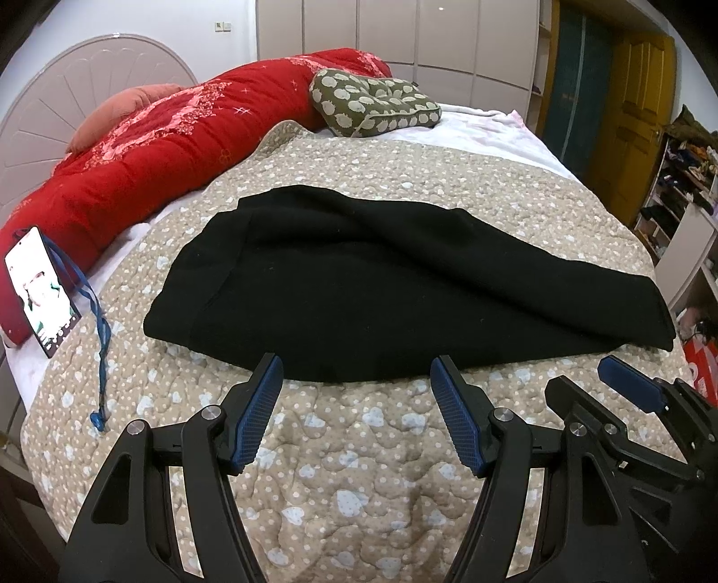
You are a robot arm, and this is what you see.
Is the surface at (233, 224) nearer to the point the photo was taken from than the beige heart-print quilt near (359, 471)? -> no
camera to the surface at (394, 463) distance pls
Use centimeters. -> ~14.1 centimeters
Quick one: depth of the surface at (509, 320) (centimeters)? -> ~20.3 centimeters
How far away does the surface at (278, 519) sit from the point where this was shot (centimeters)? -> ~11.4 centimeters
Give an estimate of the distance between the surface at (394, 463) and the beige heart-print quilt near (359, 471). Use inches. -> ~0.8 inches
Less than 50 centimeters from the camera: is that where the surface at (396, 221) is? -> yes
